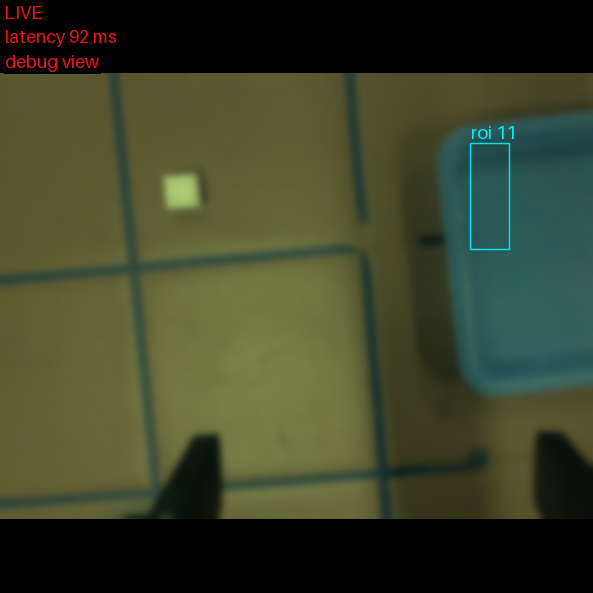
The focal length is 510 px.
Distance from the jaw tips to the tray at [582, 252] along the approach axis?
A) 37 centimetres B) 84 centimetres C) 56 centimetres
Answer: A) 37 centimetres
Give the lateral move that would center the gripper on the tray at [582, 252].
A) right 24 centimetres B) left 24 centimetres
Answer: A) right 24 centimetres
